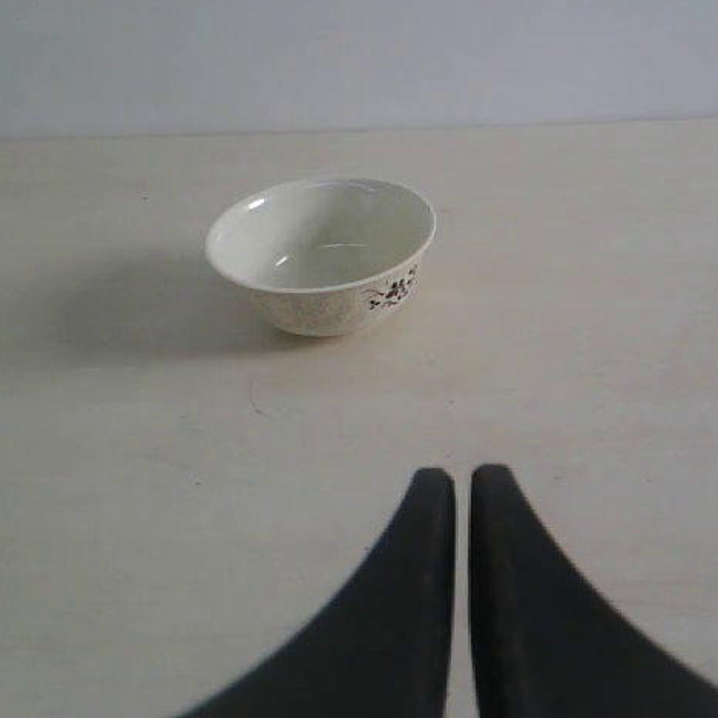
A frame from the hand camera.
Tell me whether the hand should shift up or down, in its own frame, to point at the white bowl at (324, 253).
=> Down
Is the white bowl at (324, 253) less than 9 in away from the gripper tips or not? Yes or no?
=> No
